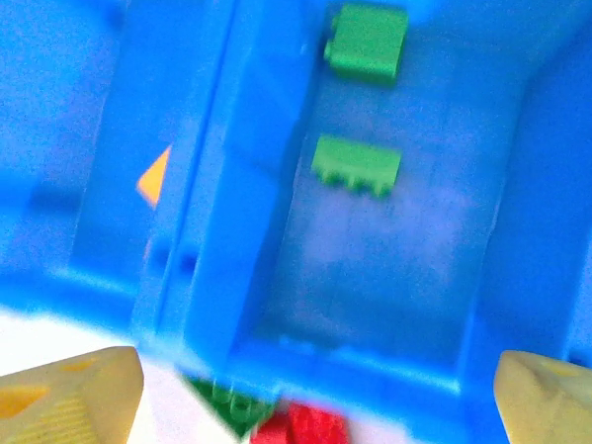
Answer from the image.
Which edge of the image, right or left, should be trimmed inward to remove the green brick @ (242,411) while keeping the green lego @ (363,50)?
left
Which one, the green lego @ (363,50) or the green brick @ (242,411), is not the rightmost of the two?
the green brick
